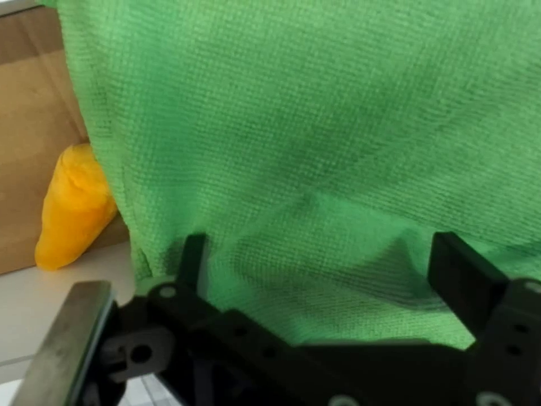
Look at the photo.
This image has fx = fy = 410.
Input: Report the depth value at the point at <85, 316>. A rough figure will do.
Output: Roughly 10 cm
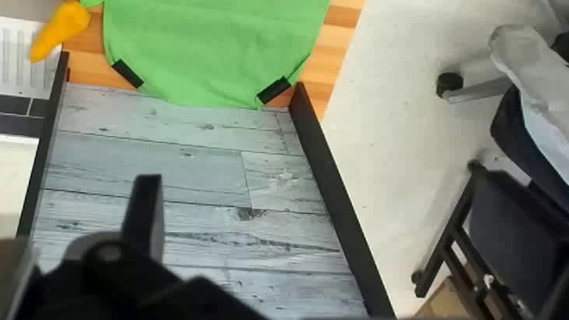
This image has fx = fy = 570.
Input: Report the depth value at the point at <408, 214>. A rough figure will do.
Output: Roughly 183 cm
